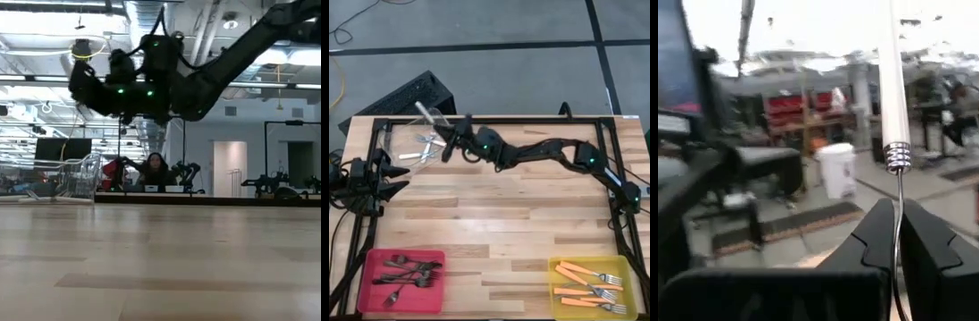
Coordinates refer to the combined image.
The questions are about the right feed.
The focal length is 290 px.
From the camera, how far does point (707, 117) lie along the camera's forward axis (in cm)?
74.0

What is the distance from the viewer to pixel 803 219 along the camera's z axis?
9.584 feet

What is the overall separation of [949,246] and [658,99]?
0.92 m

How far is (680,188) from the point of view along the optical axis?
1.464ft

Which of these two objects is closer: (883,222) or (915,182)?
(883,222)

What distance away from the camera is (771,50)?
4548 mm

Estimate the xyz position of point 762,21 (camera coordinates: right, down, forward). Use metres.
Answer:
(-0.795, -2.054, 4.435)

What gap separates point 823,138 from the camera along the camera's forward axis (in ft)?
16.01

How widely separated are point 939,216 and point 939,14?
142.85 inches

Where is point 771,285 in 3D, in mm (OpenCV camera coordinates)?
(-6, 15, 36)

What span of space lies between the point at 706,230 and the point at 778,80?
8.338ft

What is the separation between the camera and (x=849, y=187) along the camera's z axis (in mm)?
3407

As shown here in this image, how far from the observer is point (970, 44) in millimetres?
4581

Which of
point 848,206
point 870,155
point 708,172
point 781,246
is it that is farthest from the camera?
point 870,155

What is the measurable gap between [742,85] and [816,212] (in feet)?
8.34

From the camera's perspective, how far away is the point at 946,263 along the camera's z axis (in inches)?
2.25

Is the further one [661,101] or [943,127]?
[943,127]
